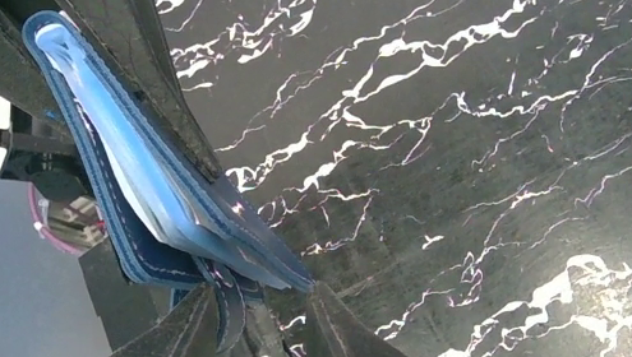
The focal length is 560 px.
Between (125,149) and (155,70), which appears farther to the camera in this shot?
(155,70)

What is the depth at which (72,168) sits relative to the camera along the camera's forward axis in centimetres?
40.2

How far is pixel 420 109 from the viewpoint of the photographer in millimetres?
436

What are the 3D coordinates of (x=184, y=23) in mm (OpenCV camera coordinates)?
(-131, -152, 549)

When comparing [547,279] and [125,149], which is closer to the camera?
[125,149]

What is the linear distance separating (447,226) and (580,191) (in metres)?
0.09

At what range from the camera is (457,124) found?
0.42 meters

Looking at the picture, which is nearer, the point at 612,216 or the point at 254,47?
the point at 612,216

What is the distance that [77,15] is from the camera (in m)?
0.14

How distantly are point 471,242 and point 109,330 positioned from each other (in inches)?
12.53

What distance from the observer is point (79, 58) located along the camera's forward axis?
0.423 feet

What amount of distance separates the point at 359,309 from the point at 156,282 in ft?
0.98

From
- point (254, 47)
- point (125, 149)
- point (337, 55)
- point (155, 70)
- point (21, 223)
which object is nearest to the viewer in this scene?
point (125, 149)

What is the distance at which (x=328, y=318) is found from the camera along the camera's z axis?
11.0cm

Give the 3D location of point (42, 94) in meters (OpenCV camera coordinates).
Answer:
(-0.072, -0.022, 0.140)

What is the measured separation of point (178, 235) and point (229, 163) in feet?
1.20

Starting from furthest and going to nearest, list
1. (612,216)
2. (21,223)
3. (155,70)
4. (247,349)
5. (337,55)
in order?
(21,223), (337,55), (247,349), (612,216), (155,70)

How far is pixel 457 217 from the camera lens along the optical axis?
40.2 cm

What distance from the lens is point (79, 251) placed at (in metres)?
0.51

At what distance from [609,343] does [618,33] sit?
0.21m

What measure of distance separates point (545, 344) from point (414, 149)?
0.16 metres

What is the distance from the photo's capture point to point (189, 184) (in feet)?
0.40

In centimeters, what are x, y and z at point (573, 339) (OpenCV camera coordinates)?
(16.1, 10.2, 35.4)
